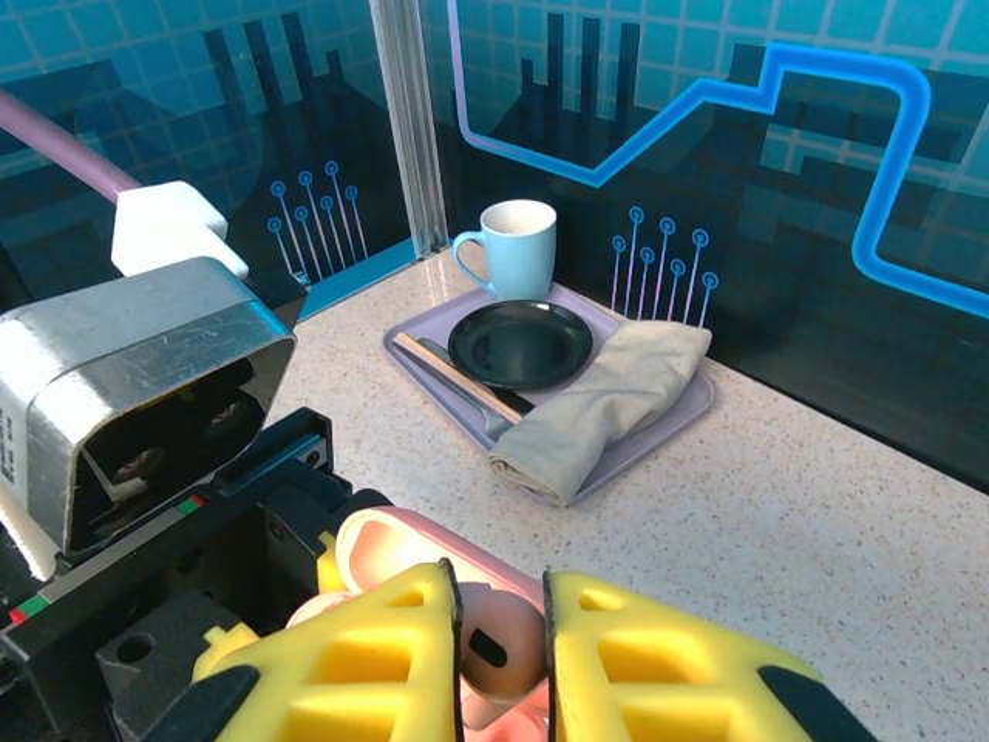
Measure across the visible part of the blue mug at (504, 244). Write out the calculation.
Physical span: about 10.8 cm
Edge pixels: (504, 203), (504, 299)
Span in pixels = 299 - 203 = 96 px
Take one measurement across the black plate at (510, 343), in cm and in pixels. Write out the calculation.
Physical span: about 14.9 cm
Edge pixels: (448, 344), (592, 344)
Span in pixels = 592 - 448 = 144 px
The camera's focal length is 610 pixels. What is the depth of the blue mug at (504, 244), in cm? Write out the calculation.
Depth = focal length * physical span / span in pixels = 610 * 10.8 / 96 = 68.6 cm
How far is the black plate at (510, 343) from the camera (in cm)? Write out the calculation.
Depth = focal length * physical span / span in pixels = 610 * 14.9 / 144 = 63.1 cm
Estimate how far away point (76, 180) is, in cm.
57.1
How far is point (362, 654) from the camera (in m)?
0.07
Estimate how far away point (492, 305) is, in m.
0.68
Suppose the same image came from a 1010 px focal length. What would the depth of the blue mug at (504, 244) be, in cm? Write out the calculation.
Depth = focal length * physical span / span in pixels = 1010 * 10.8 / 96 = 113.6 cm
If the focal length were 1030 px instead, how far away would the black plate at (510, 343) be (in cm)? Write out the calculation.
Depth = focal length * physical span / span in pixels = 1030 * 14.9 / 144 = 106.6 cm
